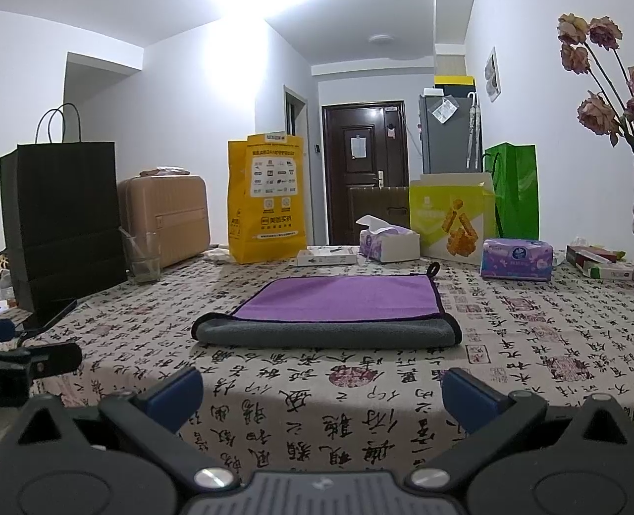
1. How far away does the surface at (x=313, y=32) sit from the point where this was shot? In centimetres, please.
354.3
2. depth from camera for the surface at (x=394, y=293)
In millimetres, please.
540
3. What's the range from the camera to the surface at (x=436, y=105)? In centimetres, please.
305.7
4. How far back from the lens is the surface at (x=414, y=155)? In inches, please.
187.2
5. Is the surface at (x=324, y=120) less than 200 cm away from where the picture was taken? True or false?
False
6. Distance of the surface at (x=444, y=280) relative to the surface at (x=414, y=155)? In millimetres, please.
4517
